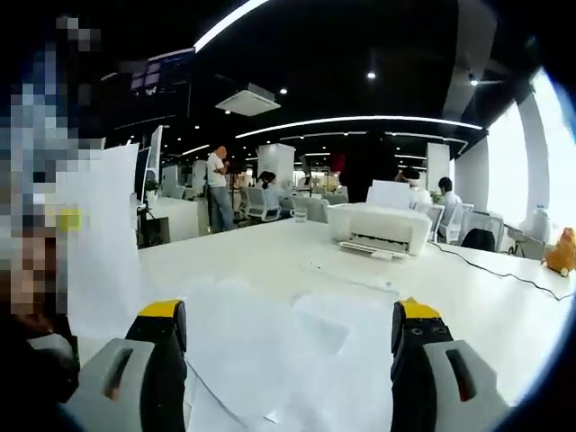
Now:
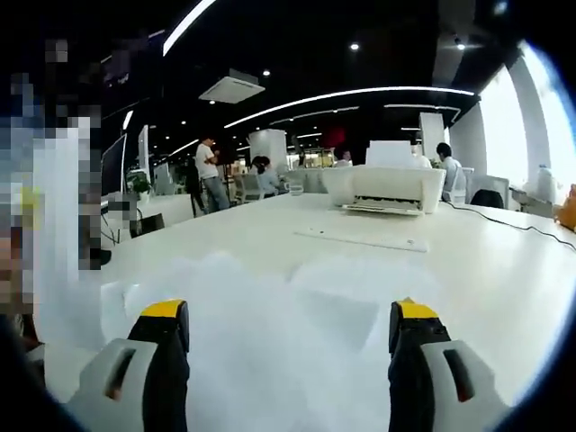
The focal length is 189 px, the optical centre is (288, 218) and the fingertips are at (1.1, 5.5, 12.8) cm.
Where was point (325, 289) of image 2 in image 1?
[319, 320]
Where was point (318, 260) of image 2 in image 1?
[314, 293]
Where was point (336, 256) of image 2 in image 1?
[330, 292]
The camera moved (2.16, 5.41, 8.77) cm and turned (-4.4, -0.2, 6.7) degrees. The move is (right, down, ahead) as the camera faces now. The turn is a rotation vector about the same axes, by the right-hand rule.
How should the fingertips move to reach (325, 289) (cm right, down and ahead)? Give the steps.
Match in image 1: (319, 320)
Lens distortion: too large to triangulate
Depth ≈ 22.1 cm
Right of the camera ≈ 4.6 cm
Down from the camera ≈ 8.9 cm
From the fingertips = (right, down, depth) - fingertips = (4.6, 8.9, 22.1) - (1.1, 5.5, 12.8) = (3.5, 3.4, 9.3) cm
If I closed now, would that point be between the fingertips? no
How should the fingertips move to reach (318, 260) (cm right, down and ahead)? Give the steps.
Match in image 1: (314, 293)
Lens distortion: too large to triangulate
Depth ≈ 30.0 cm
Right of the camera ≈ 4.8 cm
Down from the camera ≈ 6.9 cm
From the fingertips = (right, down, depth) - fingertips = (4.8, 6.9, 30.0) - (1.1, 5.5, 12.8) = (3.7, 1.4, 17.2) cm
If I closed now, would that point be between the fingertips? no
